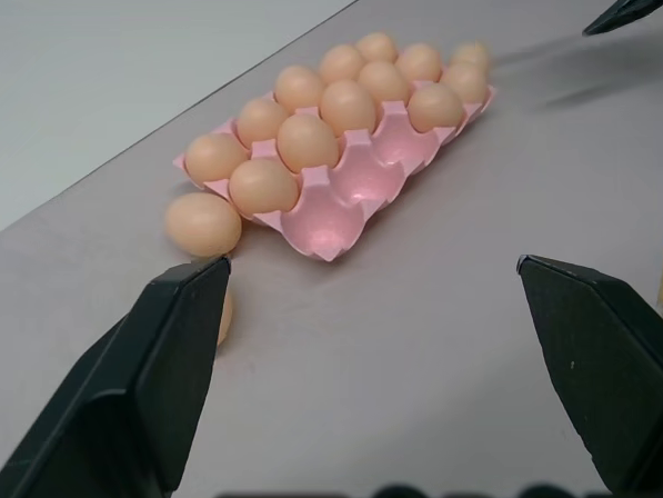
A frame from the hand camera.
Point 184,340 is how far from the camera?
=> Maybe 74 mm.
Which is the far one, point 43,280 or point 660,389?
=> Point 43,280 is the more distant one.
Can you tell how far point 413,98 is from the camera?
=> The depth is 311 mm.
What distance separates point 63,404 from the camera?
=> Roughly 59 mm from the viewpoint.
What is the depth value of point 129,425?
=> It's about 61 mm away.
